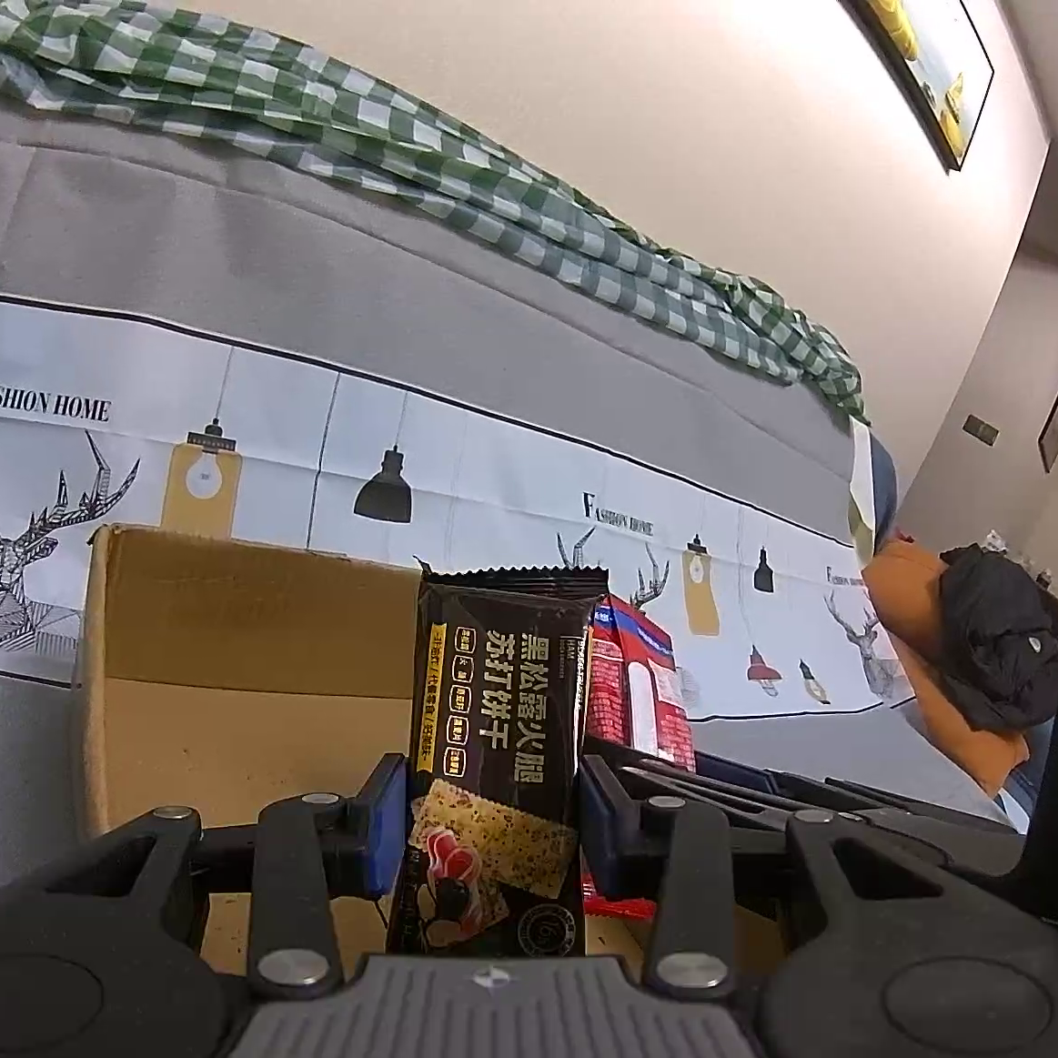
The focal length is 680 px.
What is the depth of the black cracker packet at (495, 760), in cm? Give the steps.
Actual size ≈ 3.6 cm
Endpoints: (410, 755), (576, 766)
Size in pixels = √((576 - 410)² + (766 - 755)²) = 166 px
Depth = focal length · actual size / size in pixels = 680 · 3.6 / 166 = 14.7 cm
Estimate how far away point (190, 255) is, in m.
0.44
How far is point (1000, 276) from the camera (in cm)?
148.8
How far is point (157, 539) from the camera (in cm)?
32.0
